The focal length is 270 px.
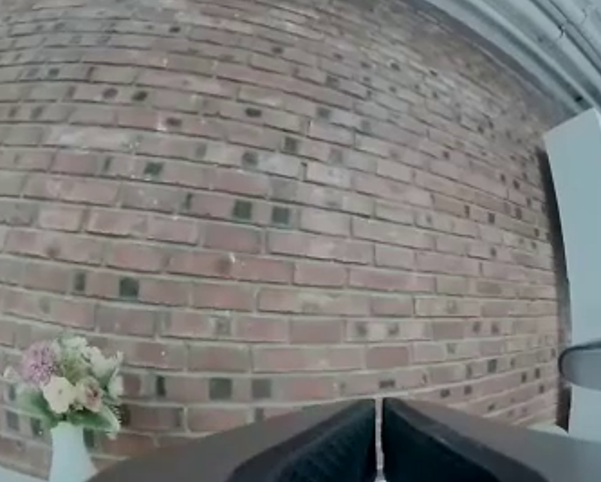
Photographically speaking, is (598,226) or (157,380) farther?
(598,226)

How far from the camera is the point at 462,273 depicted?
68.8cm

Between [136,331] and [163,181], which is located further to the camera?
[163,181]

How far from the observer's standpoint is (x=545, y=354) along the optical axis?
695 mm

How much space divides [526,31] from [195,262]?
193.1cm

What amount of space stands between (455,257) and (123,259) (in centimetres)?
81.0

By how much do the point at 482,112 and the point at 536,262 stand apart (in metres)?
0.664

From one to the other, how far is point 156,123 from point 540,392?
1.440m

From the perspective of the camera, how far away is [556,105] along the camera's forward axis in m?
1.223

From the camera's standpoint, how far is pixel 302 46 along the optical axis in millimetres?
765

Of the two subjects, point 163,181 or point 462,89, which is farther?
point 462,89

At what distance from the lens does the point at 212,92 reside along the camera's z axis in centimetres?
65.9

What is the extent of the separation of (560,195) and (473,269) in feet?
2.089

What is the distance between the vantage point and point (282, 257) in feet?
1.947

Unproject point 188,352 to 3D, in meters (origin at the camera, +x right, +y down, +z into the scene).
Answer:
(-0.222, 0.207, 0.509)

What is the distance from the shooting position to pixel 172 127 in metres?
0.617

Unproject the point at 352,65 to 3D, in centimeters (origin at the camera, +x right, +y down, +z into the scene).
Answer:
(13.7, -55.7, 79.0)

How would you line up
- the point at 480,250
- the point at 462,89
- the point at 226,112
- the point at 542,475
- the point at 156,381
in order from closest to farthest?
the point at 542,475
the point at 156,381
the point at 226,112
the point at 480,250
the point at 462,89

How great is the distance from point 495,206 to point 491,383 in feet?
1.992

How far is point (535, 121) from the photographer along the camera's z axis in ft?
3.448

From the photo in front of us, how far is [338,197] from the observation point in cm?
65.9

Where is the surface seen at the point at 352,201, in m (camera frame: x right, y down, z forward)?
(0.125, -0.099, 0.664)

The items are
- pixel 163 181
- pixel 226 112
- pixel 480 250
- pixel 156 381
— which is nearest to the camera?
pixel 156 381
